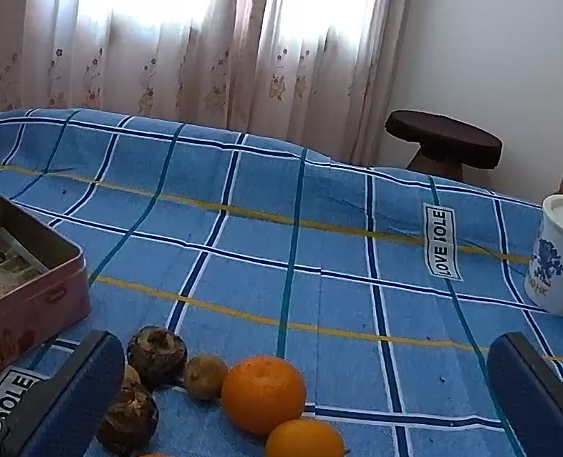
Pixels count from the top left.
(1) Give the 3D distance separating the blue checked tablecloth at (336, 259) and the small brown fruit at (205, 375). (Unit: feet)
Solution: 0.7 ft
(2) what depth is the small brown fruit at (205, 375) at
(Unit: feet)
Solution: 0.8 ft
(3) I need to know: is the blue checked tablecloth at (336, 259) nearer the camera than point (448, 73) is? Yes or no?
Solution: yes
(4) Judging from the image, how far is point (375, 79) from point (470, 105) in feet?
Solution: 1.9 ft
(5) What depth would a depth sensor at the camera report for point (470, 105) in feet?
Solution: 7.5 ft
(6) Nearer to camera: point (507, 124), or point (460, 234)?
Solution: point (460, 234)
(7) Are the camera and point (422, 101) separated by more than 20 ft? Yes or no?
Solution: no
